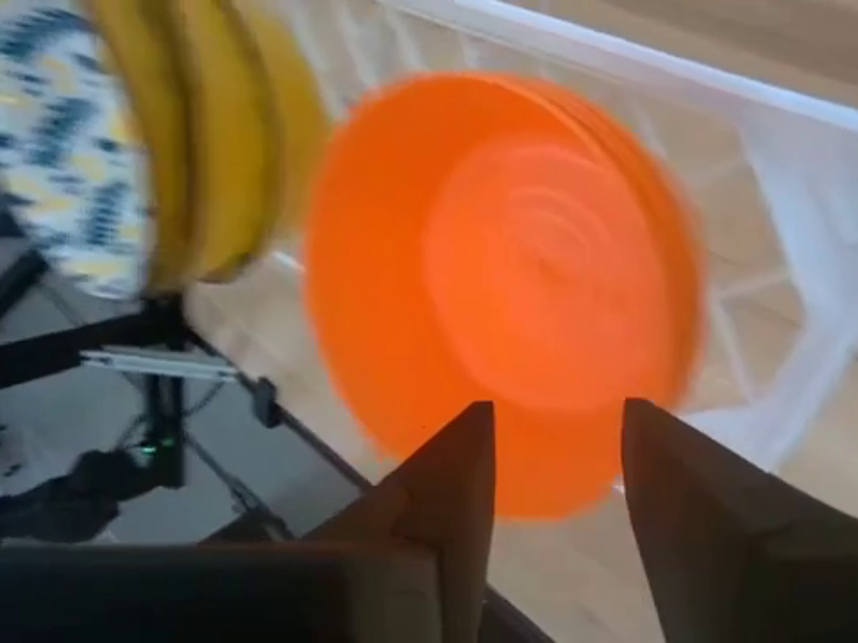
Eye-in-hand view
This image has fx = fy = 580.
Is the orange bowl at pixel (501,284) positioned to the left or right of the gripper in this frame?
left

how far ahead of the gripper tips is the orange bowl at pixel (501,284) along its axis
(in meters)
0.076

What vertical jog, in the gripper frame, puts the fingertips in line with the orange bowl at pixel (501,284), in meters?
up 0.005

